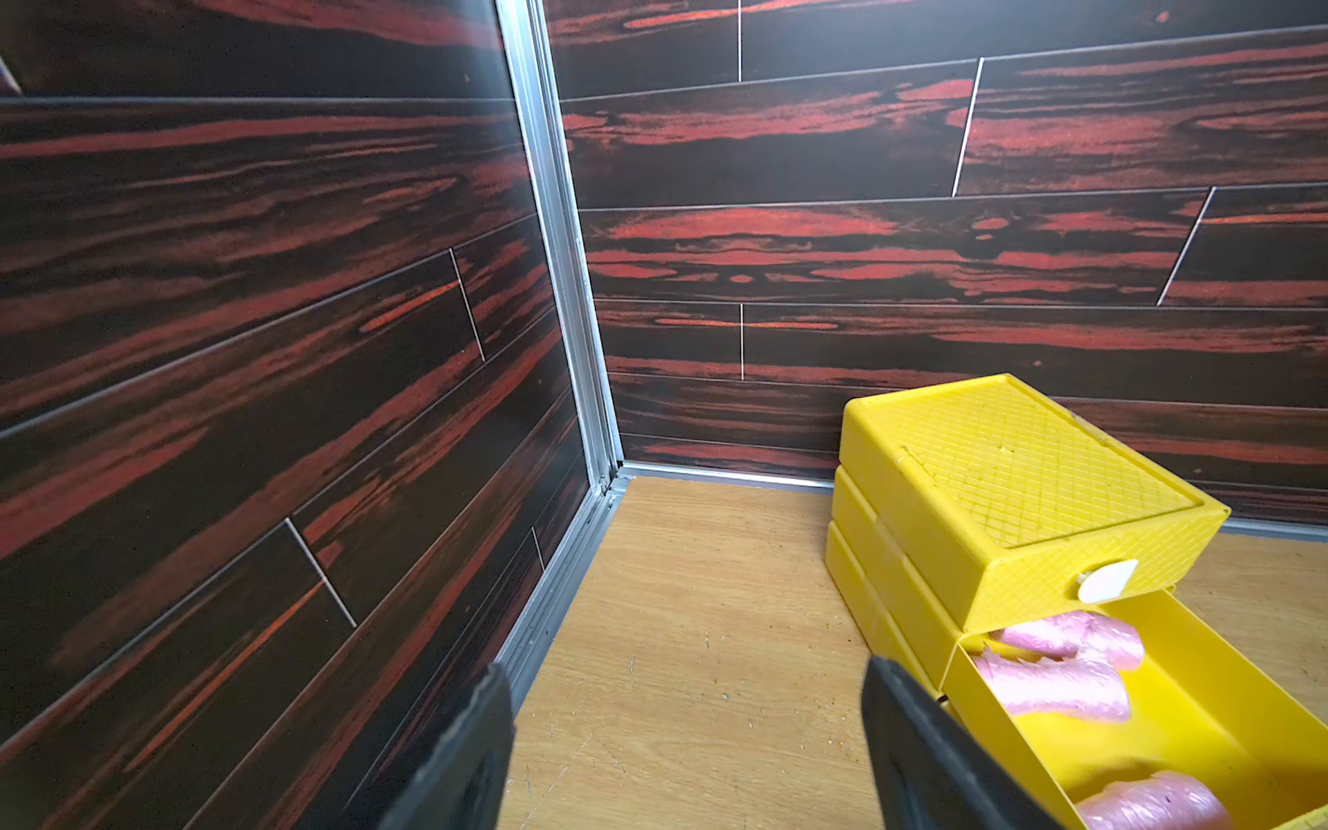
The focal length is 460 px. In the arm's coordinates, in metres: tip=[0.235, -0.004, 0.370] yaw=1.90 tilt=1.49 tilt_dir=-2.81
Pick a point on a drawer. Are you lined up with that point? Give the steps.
Drawer: pixel (1006, 489)
Spot straight below the gripper: below the picture
Offset right in the picture ≈ 0.237 m
Offset up in the picture ≈ 0.215 m
Picture right, in the arm's axes = (cos(yaw), sin(yaw)) = (cos(1.90), sin(1.90)) = (-0.323, 0.946)
Picture up, in the arm's axes = (-sin(yaw), cos(yaw)) = (-0.946, -0.323)
Move = offset right * picture right + offset up * picture up = 0.237 * (-0.323, 0.946) + 0.215 * (-0.946, -0.323) = (-0.280, 0.155) m
Target = tip + move = (0.235, -0.004) + (-0.280, 0.155) = (-0.045, 0.151) m
Distance to move = sqrt((-0.280)^2 + 0.155^2) = 0.320 m
Lined up (within 0.02 m)? 0.320 >= 0.02, so no
